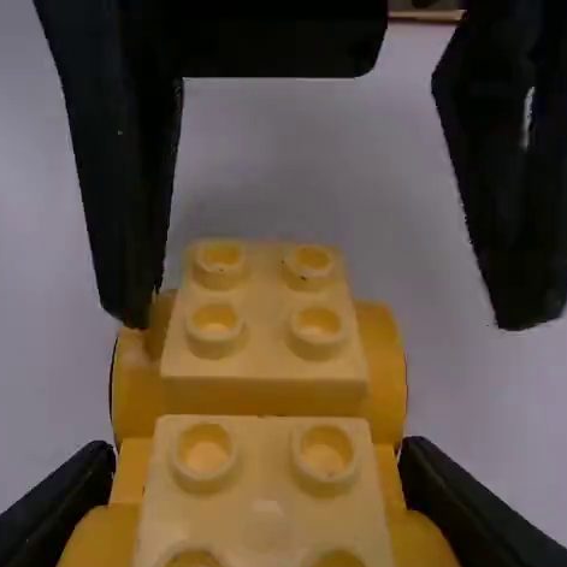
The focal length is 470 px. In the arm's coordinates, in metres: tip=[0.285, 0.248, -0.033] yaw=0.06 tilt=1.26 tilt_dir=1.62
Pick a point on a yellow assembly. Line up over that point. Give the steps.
Yellow assembly: at (265, 385)
Spot straight below the gripper: (262, 467)
Error right in the image ≈ -0.001 m
Error up in the image ≈ 0.000 m
Image right, in the arm's axes = (cos(yaw), sin(yaw)) = (cos(0.06), sin(0.06)) = (0.998, 0.060)
Image up, in the arm's axes = (-sin(yaw), cos(yaw)) = (-0.060, 0.998)
Move = error right × image right + error up × image up = -0.001 × (0.998, 0.060) + 0.000 × (-0.060, 0.998) = (-0.001, 0.000) m
Target = tip + move = (0.285, 0.248) + (-0.001, 0.000) = (0.284, 0.248) m
Distance to move = √((-0.001)² + 0.000²) = 0.001 m
Lined up before moving (within 0.02 m)? 0.001 < 0.02, so yes
